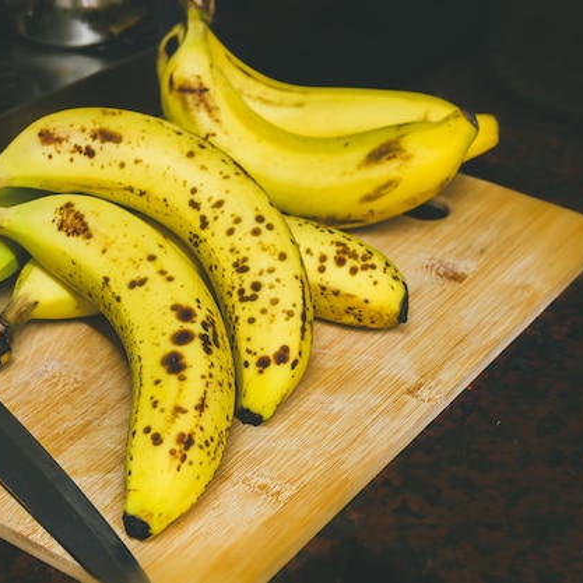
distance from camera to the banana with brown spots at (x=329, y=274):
74.3 cm.
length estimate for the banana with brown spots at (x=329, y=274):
18.9 cm.
